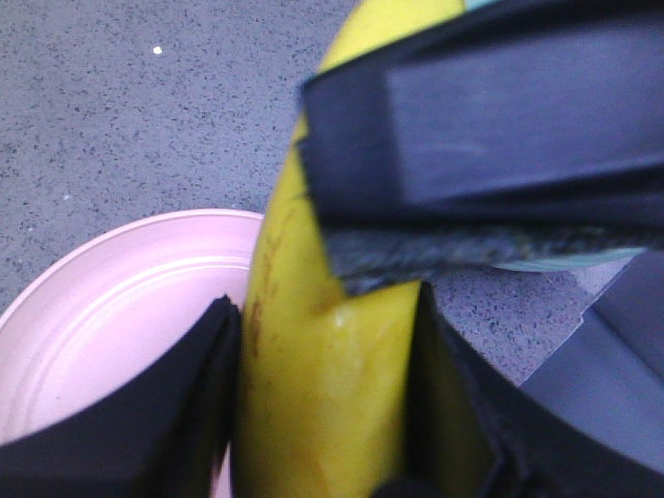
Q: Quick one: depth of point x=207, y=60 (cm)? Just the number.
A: 33.9
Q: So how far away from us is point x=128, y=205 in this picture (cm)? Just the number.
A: 28.3
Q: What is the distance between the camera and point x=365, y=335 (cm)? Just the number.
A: 10.0
